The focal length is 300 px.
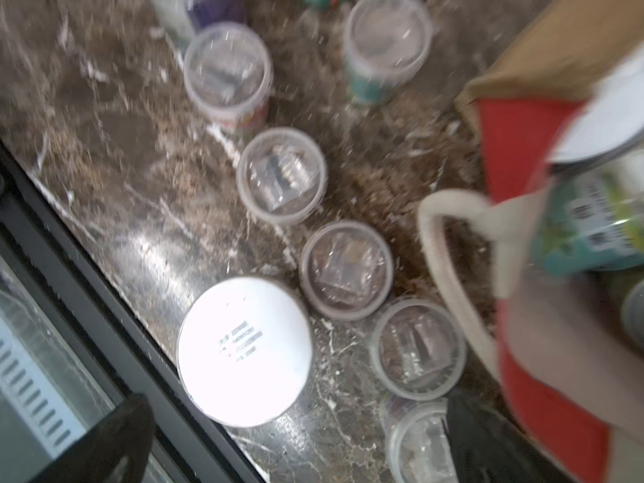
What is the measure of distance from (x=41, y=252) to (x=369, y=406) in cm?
33.5

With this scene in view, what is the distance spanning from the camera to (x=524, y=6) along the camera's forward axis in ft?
1.054

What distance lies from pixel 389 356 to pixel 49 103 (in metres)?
0.382

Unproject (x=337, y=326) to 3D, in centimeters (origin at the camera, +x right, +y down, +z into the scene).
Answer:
(1.3, 7.4, 28.6)

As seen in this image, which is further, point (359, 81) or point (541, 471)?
point (359, 81)

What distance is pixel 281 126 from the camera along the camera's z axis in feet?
0.956

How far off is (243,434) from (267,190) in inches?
8.19

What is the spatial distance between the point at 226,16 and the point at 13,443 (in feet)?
1.305

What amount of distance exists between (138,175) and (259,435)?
254 mm

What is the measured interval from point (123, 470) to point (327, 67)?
0.317 meters

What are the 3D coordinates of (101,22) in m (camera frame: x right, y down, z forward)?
(-0.223, -0.206, 0.282)

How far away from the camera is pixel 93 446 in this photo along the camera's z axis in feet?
0.222

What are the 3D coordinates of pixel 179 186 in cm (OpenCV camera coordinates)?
(-13.9, -5.0, 28.0)

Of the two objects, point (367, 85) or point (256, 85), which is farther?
point (367, 85)

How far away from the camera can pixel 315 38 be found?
300mm

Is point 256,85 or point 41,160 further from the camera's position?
point 41,160

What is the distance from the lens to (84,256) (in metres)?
0.268

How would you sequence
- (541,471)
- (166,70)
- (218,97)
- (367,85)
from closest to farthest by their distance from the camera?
(541,471)
(218,97)
(367,85)
(166,70)

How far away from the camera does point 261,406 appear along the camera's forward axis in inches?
7.06

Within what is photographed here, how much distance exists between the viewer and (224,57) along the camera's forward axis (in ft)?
0.750

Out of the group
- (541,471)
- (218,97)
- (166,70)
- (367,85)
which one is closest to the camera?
(541,471)

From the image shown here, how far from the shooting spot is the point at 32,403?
25.3cm

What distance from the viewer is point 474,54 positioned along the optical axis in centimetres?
31.3
